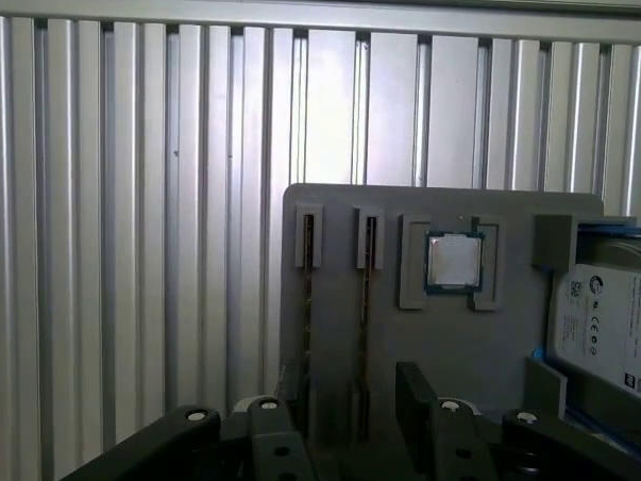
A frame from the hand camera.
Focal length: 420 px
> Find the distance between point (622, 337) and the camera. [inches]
8.1
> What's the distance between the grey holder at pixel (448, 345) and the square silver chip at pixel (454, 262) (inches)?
2.2
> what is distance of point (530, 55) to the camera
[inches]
10.5
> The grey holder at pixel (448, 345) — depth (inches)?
10.6
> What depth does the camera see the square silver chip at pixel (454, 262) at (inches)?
10.0
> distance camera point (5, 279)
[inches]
10.4
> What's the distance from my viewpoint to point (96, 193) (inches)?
10.3
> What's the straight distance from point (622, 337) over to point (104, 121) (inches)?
12.4
